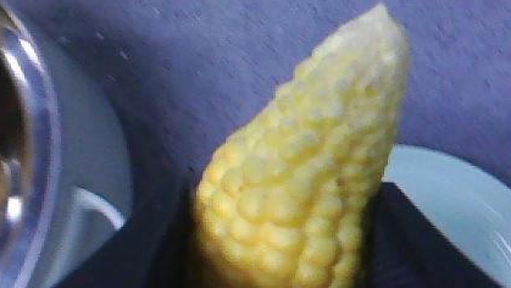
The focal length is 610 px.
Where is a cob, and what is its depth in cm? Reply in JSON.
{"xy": [304, 156], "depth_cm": 10.1}
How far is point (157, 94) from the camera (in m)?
0.40
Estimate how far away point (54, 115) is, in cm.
25.9
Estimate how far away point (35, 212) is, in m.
0.25
